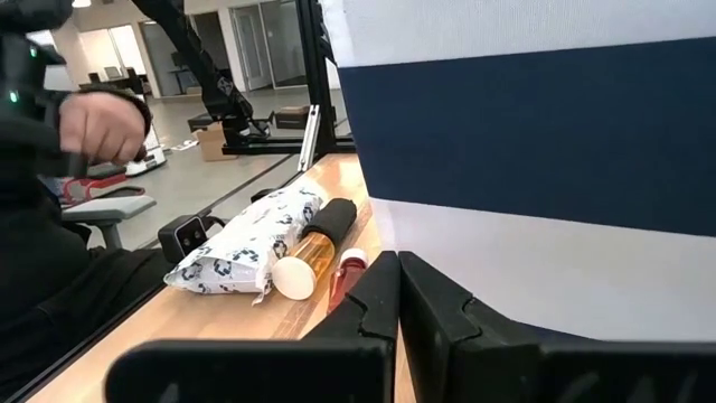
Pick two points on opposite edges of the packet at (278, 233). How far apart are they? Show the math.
Physical span ≈ 19.3 cm
Edge pixels: (204, 294), (325, 196)
Apparent span = sqrt((325 - 204)^2 + (294 - 196)^2) = 156 px
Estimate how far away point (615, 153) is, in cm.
11.1
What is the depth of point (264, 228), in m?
0.397
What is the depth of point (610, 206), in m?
0.118
